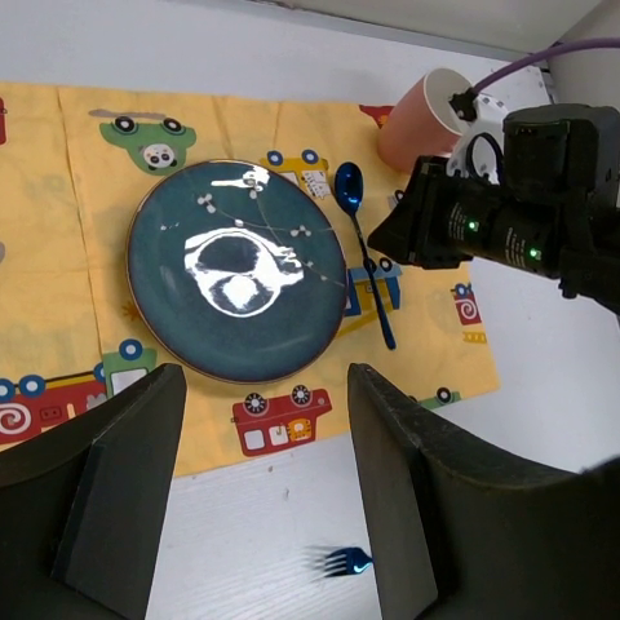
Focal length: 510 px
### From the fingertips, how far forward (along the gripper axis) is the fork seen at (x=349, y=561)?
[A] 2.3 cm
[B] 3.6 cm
[B]

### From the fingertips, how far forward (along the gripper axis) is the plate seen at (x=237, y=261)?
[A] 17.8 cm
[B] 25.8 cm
[B]

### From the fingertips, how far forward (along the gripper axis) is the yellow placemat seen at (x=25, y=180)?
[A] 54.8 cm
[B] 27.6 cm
[B]

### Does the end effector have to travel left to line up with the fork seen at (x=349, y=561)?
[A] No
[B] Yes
[A]

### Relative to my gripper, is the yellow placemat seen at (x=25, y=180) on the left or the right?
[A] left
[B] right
[A]

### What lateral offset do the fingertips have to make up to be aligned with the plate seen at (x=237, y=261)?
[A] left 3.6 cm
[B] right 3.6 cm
[A]

